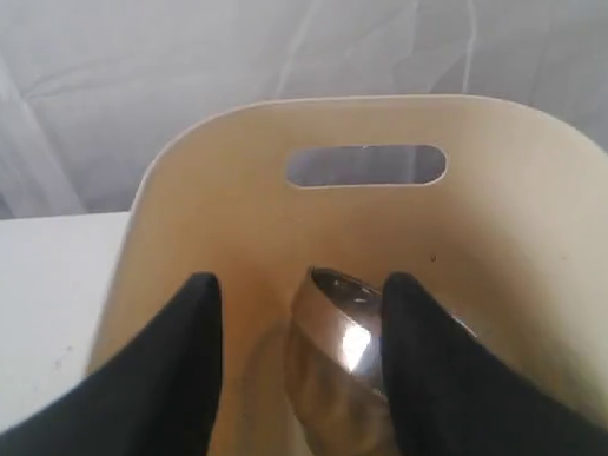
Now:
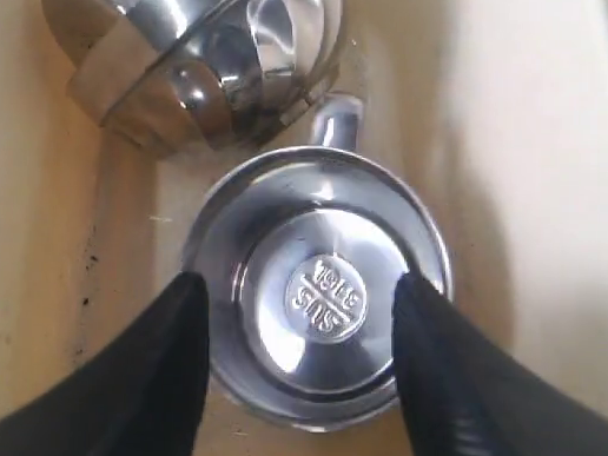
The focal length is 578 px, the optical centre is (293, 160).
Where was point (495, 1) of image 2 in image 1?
out of view
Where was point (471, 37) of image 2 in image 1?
[601, 353]
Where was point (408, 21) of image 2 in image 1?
[525, 321]
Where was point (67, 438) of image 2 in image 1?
on the gripper
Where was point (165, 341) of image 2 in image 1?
on the gripper
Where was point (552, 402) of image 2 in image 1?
on the gripper
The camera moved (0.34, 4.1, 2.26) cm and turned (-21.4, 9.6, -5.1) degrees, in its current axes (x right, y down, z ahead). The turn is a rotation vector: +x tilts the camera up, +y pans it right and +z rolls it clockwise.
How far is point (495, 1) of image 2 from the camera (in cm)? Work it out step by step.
Same point in image 1: out of view, so can't triangulate
Estimated depth ≈ 21.5 cm
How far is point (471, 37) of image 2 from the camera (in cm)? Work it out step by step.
Same point in image 1: (601, 353)
Lens distortion: small
With the camera's turn undone = (601, 353) rotated by (21.4, -9.6, 5.1) degrees = (466, 144)
Parallax in y = 144 − 37 = 107 px
Pixels from centre = 144 − 160 = -16 px
Depth = (focal length × move down − pixels from centre × move ahead) / parallax = (578 × 4.1 − (-16) × 2.26) / 107 = (2369.8 − (-36.16)) / 107 = 2405.96 / 107 = 22.5 cm
